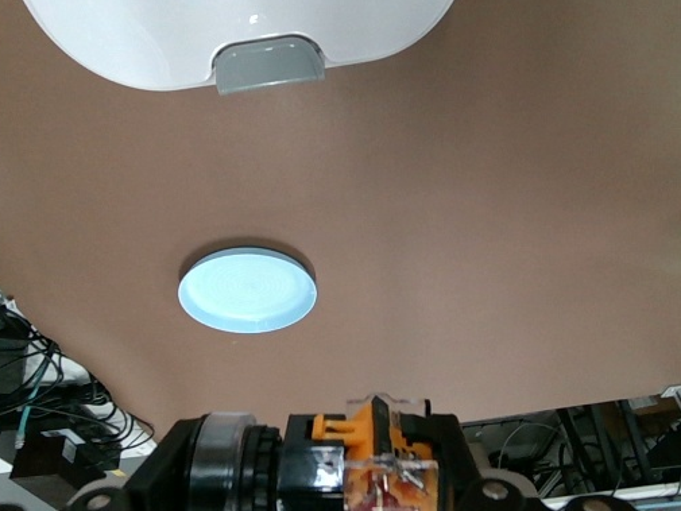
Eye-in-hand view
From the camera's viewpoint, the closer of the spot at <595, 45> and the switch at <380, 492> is the switch at <380, 492>.
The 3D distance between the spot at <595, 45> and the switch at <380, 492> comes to 501mm.
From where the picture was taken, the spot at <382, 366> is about 965mm away.
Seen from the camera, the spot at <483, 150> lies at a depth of 578mm.
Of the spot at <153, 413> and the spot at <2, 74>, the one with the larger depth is the spot at <153, 413>.
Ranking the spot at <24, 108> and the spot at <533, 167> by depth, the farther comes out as the spot at <533, 167>.
